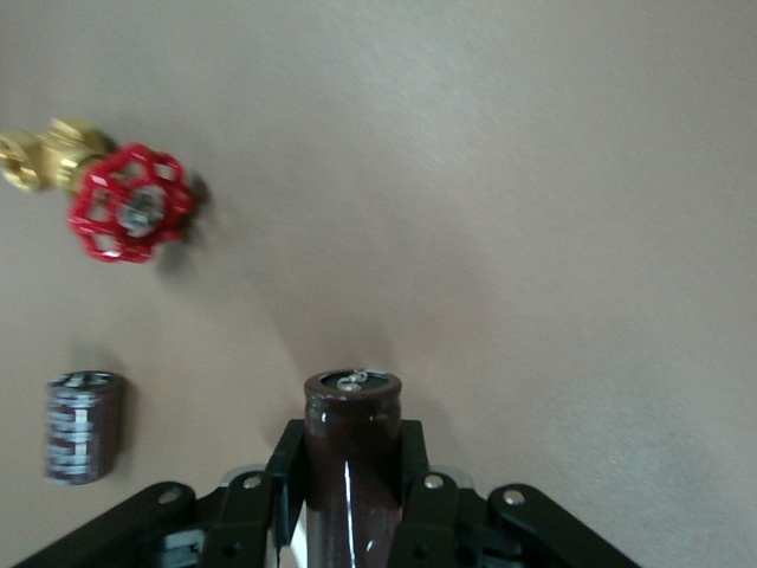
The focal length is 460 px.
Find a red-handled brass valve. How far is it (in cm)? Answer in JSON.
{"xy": [133, 204], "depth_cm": 17.7}
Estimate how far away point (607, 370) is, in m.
0.183
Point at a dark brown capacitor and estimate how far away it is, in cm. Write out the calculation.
Position in the image: (85, 401)
Edge pixels: (82, 483), (87, 370)
Size in the image = sqrt((87 - 82)^2 + (483 - 370)^2) = 113 px
Real size: about 5.2 cm
Distance = focal length * real size / size in the image = 460 * 5.2 / 113 = 21.2 cm
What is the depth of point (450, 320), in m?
0.193
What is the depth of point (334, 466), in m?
0.135
